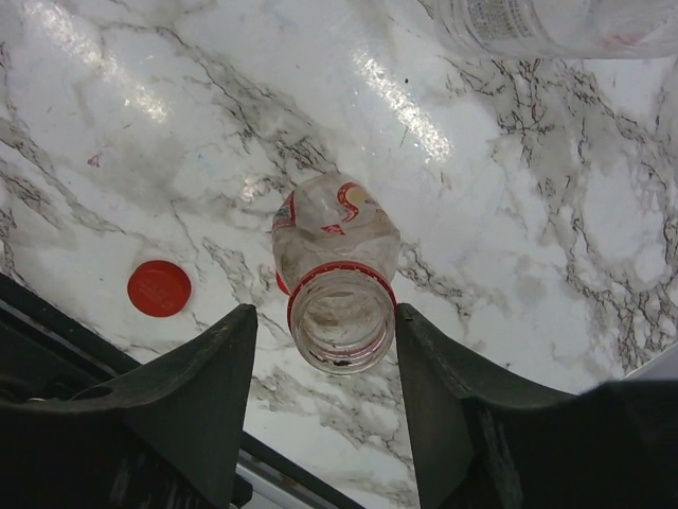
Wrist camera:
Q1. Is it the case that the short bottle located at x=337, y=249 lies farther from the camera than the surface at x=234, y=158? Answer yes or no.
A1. no

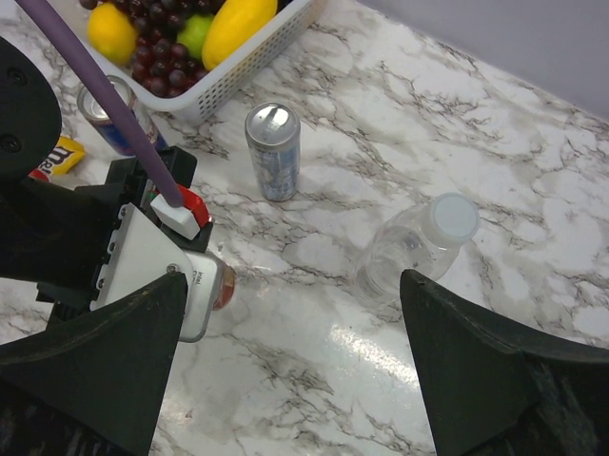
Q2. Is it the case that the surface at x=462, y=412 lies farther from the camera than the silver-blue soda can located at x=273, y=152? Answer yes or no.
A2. no

